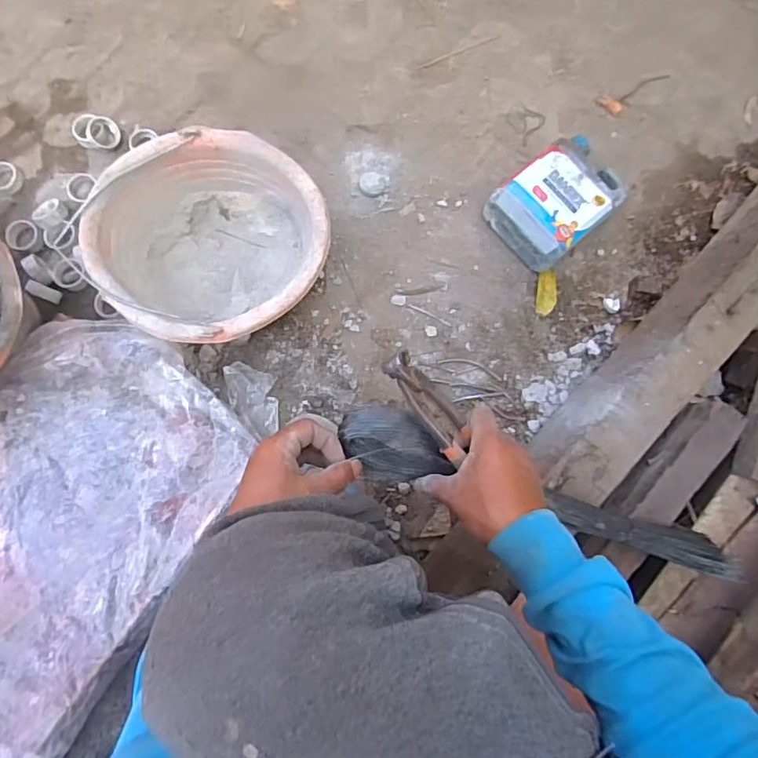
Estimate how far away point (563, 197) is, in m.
0.75
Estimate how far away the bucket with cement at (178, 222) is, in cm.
68.2
